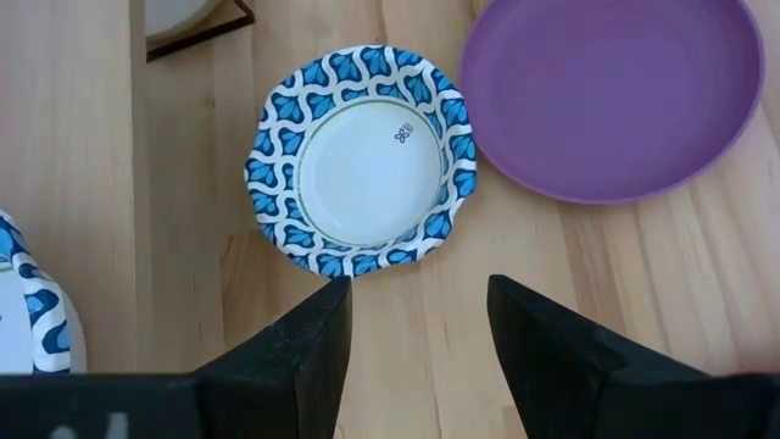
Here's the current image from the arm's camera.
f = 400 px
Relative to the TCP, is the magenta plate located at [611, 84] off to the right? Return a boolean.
True
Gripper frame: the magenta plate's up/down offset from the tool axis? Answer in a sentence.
To bring the jaws onto the magenta plate vertically in the wrist view, the gripper should travel 49 mm up.
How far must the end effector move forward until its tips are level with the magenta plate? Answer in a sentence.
In the gripper's forward direction, the gap from the tips to the magenta plate measures 217 mm.
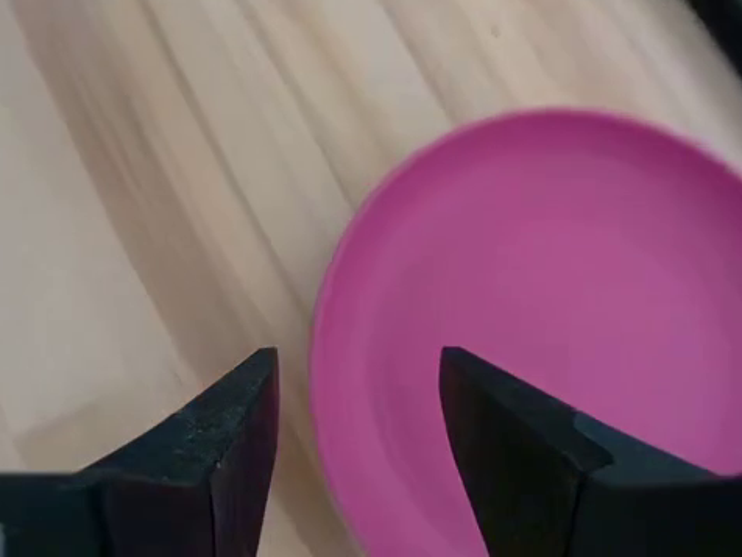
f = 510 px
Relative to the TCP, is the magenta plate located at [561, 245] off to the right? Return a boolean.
True
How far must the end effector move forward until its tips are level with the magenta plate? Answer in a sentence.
In the gripper's forward direction, the gap from the tips to the magenta plate measures 104 mm.
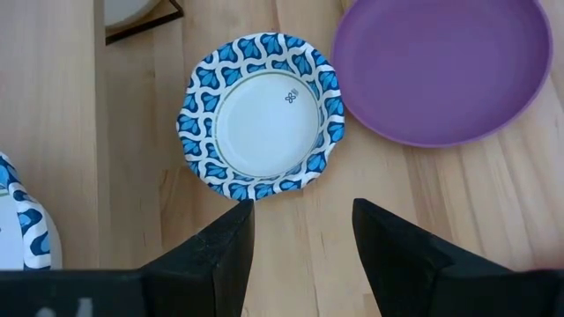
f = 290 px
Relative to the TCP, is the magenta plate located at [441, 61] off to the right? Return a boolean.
True
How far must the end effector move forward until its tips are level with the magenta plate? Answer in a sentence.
In the gripper's forward direction, the gap from the tips to the magenta plate measures 217 mm.
